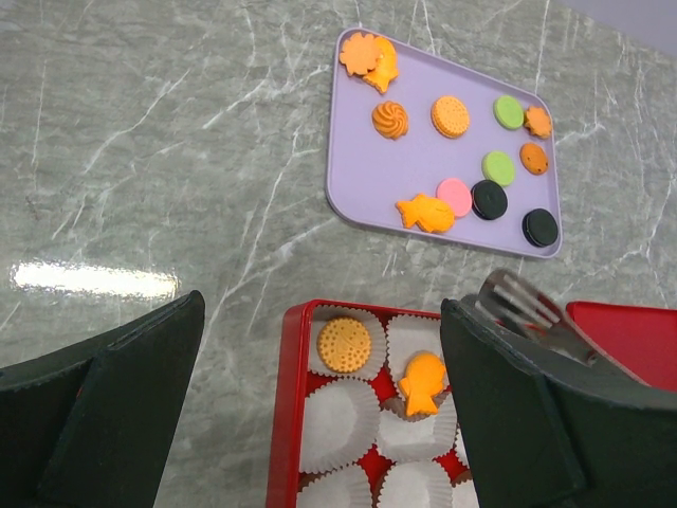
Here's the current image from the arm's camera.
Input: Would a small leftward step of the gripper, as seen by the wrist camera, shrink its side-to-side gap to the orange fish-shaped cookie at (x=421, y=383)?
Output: No
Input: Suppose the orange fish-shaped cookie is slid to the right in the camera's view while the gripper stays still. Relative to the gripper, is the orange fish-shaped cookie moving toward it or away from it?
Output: Away from it
